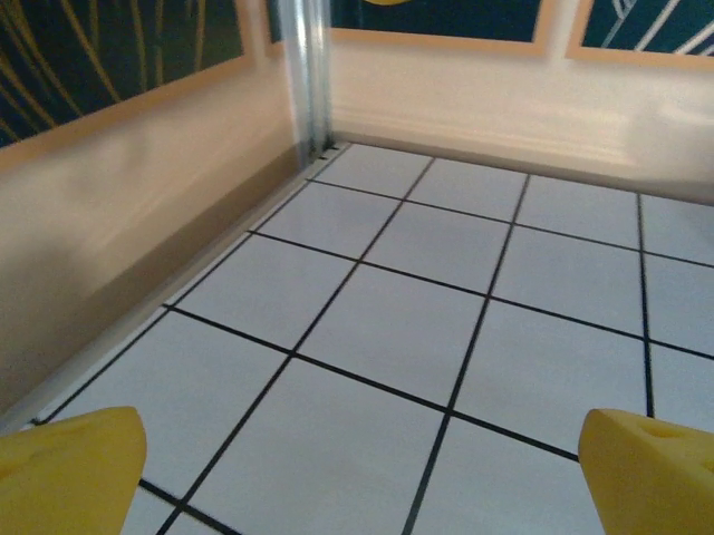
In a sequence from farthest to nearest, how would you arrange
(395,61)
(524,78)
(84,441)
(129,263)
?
(395,61) > (524,78) > (129,263) > (84,441)

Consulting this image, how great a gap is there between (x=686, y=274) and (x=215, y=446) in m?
0.344

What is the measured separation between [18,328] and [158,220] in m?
0.133

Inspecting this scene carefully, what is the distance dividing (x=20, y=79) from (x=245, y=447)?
0.254 metres

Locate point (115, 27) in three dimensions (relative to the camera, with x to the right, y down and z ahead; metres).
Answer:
(-0.168, -0.170, 0.305)

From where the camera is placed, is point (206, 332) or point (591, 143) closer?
point (206, 332)

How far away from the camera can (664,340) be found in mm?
276

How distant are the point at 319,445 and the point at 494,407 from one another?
3.85 inches

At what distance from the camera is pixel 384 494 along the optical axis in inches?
8.19

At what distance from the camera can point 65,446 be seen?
7.3 cm

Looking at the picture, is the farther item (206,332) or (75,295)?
(75,295)

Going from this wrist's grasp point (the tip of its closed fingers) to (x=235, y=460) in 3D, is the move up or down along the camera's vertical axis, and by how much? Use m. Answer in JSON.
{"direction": "down", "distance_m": 0.063}

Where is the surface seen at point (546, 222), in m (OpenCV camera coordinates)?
(0.166, -0.042, 0.383)

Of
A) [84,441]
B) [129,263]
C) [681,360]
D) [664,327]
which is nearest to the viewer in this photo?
[84,441]

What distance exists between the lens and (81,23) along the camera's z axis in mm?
285

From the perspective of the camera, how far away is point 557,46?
40.4 centimetres

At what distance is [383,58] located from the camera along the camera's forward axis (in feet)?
1.570

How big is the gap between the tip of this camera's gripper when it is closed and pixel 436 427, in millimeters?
155

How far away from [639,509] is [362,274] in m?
0.265

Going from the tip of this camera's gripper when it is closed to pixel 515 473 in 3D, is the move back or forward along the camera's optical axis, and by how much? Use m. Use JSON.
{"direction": "forward", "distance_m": 0.120}

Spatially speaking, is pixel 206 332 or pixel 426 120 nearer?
pixel 206 332

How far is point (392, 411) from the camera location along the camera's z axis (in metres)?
0.243

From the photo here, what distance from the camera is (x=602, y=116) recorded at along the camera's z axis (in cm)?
41.9

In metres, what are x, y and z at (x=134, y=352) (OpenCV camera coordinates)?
(-0.141, 0.053, 0.280)

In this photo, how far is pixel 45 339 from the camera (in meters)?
0.309

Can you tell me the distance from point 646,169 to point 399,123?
258mm

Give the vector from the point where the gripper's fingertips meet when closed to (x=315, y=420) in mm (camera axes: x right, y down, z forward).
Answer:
(-23, 48, 146)
